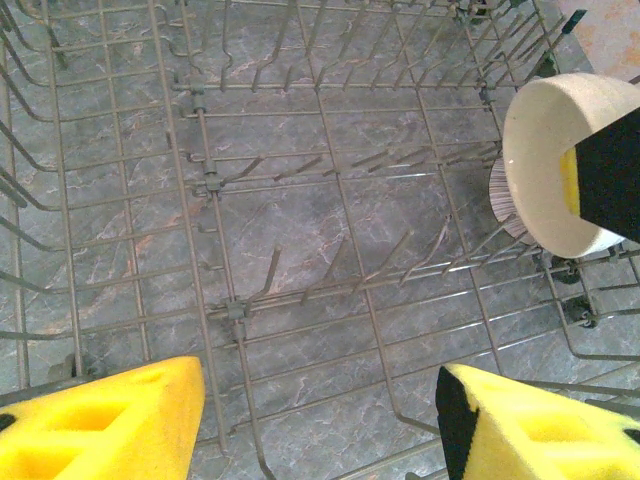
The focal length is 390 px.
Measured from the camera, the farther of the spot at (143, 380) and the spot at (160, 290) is the spot at (160, 290).
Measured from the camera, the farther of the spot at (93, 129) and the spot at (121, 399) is the spot at (93, 129).
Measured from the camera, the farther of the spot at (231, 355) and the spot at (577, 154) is the spot at (231, 355).
